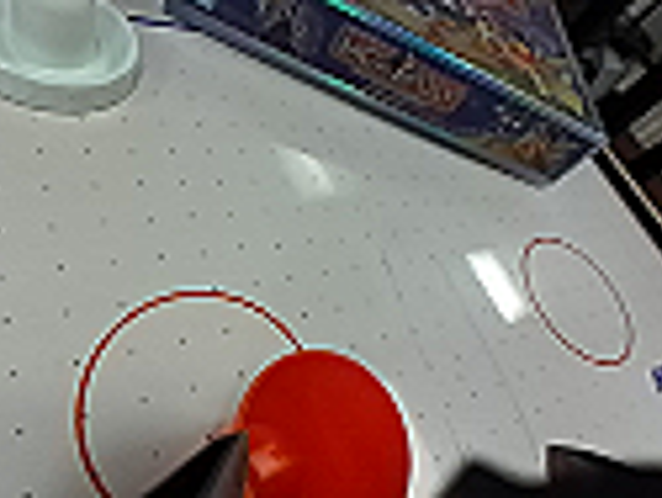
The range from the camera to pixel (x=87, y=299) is 0.243 meters.
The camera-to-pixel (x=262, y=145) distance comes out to 0.359 meters.
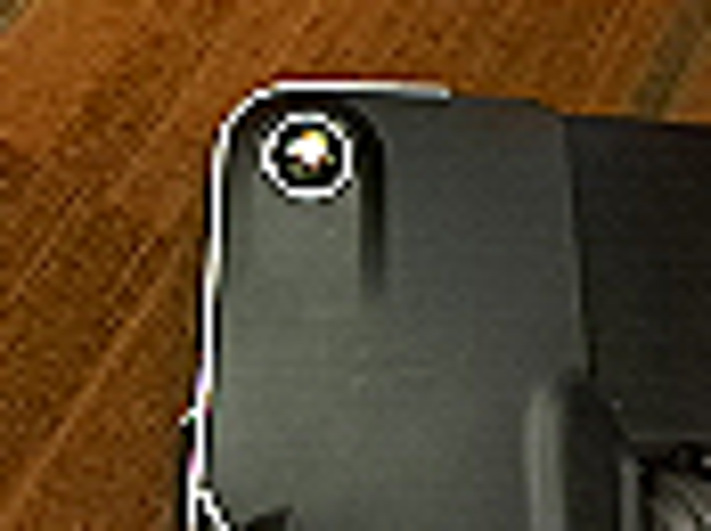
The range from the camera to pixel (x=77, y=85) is 0.728 meters.
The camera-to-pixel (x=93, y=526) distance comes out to 0.682 meters.
